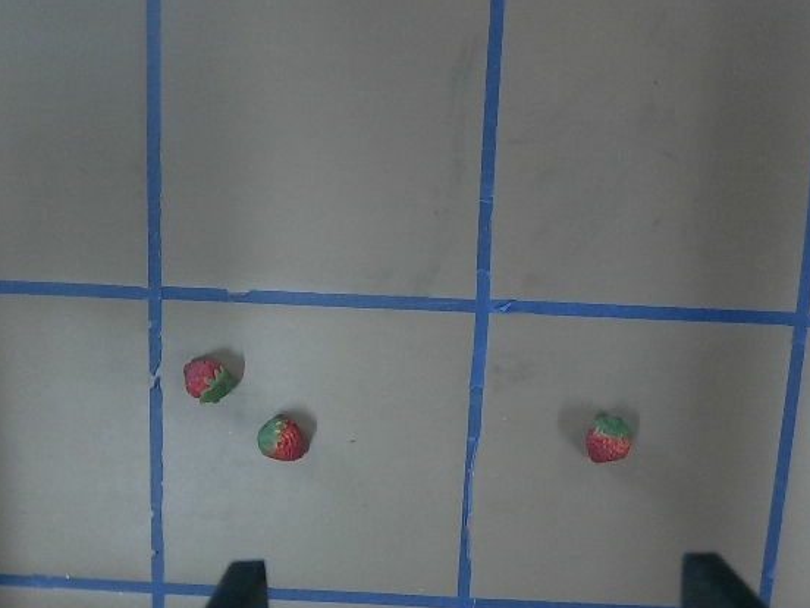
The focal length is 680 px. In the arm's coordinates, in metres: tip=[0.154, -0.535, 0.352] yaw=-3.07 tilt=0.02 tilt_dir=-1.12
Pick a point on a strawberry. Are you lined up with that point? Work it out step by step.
Strawberry: at (611, 435)
Going straight down, the gripper lands at: (444, 366)
Offset right in the picture: about 0.119 m
Offset up in the picture: about -0.050 m
Picture right, in the arm's axes = (cos(yaw), sin(yaw)) = (cos(-3.07), sin(-3.07)) = (-0.997, -0.072)
Picture up, in the arm's axes = (-sin(yaw), cos(yaw)) = (0.072, -0.997)
Move = offset right * picture right + offset up * picture up = 0.119 * (-0.997, -0.072) + (-0.050) * (0.072, -0.997) = (-0.122, 0.041) m
Target = tip + move = (0.154, -0.535) + (-0.122, 0.041) = (0.032, -0.494) m
Length of the move = sqrt((-0.122)^2 + 0.041^2) = 0.129 m
Lined up (within 0.02 m)? 0.129 >= 0.02, so no
